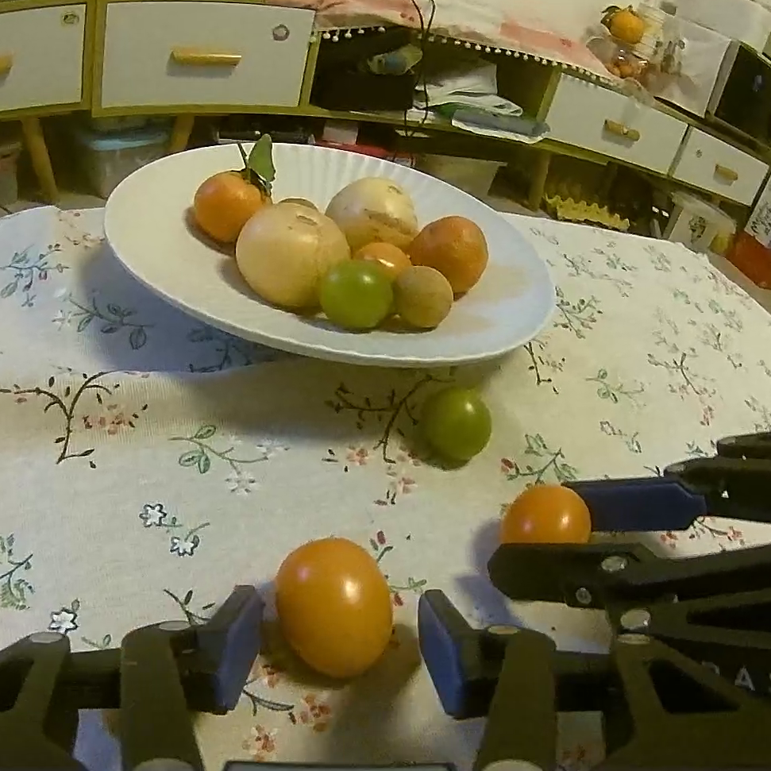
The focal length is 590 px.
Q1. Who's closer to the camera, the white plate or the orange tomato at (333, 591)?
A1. orange tomato

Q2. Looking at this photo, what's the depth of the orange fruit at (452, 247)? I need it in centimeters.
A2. 25.2

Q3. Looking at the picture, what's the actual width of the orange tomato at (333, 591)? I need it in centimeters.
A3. 2.9

